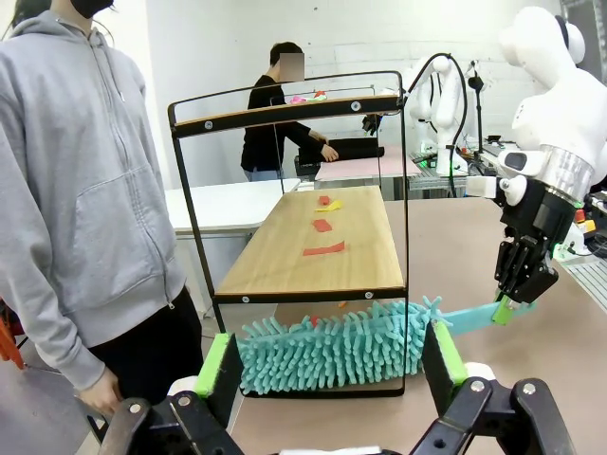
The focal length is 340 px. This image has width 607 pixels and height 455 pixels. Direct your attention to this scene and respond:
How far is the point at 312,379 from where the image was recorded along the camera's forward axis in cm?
37.9

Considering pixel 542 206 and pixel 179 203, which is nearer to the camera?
pixel 542 206

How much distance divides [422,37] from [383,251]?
3.263 meters

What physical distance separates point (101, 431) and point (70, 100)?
4.231 ft

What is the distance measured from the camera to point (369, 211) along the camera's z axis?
0.540 meters

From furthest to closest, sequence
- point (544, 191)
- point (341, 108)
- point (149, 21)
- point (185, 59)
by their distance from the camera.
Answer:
point (185, 59) > point (149, 21) > point (544, 191) > point (341, 108)

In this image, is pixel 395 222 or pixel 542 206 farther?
pixel 395 222

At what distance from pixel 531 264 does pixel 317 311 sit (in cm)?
35.6

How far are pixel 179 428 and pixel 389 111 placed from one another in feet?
0.861

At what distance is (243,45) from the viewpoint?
9.722ft

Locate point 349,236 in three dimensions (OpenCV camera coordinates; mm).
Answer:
(52, -11, 456)

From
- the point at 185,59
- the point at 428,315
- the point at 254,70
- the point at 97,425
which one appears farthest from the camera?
the point at 254,70

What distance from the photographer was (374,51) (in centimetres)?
289.4

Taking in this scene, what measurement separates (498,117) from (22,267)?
3.748 m

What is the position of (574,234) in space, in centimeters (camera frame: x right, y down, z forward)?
(78.9, -3.1, 81.4)

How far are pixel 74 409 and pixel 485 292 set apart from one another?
1.920 m

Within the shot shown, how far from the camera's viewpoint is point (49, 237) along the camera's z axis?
0.399 metres

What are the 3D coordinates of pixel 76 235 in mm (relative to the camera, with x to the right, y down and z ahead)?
(-345, -14, 424)

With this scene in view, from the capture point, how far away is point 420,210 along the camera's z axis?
3.185ft

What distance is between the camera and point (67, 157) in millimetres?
393

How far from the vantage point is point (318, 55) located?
296.7 centimetres

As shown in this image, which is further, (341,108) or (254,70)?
(254,70)

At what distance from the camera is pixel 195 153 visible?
80.36 inches
